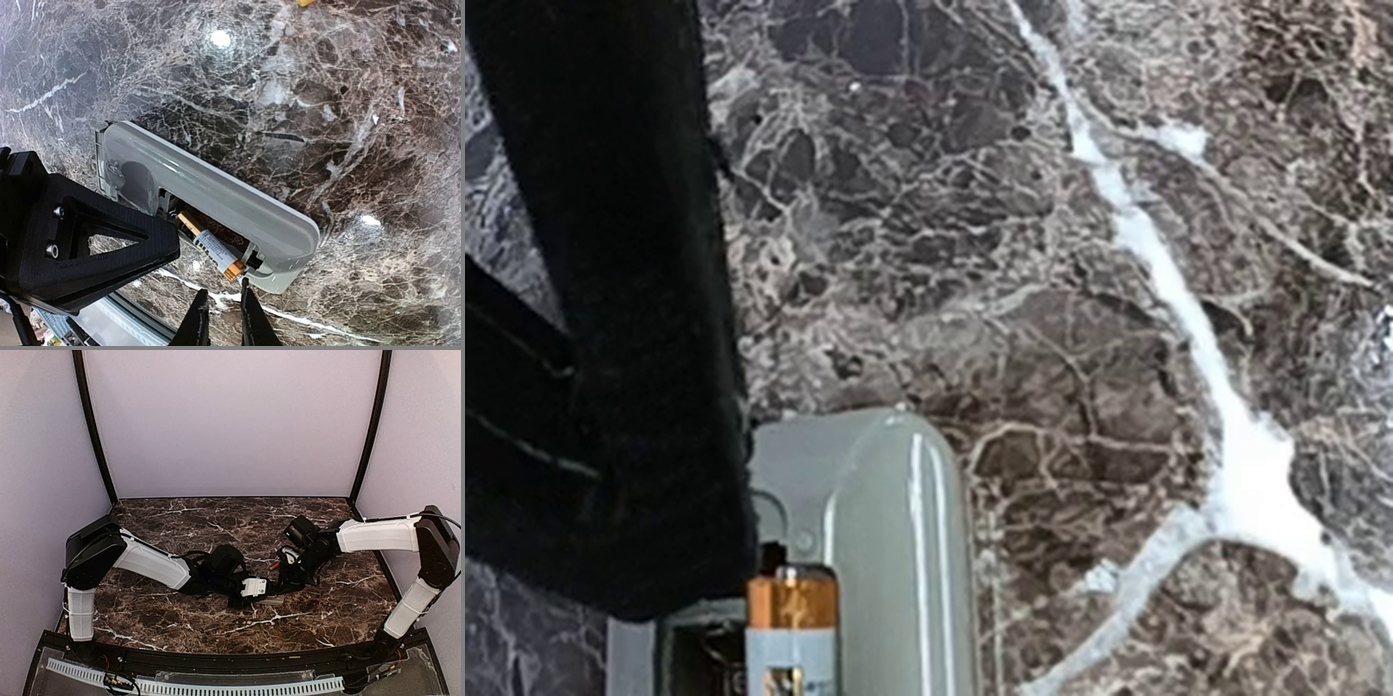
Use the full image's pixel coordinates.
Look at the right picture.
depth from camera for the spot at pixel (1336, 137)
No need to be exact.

14 centimetres

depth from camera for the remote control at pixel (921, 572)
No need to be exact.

11 centimetres

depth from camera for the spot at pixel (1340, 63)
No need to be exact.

14 centimetres

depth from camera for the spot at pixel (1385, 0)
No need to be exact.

15 centimetres

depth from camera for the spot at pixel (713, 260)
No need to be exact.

7 centimetres

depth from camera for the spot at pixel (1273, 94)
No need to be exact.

15 centimetres

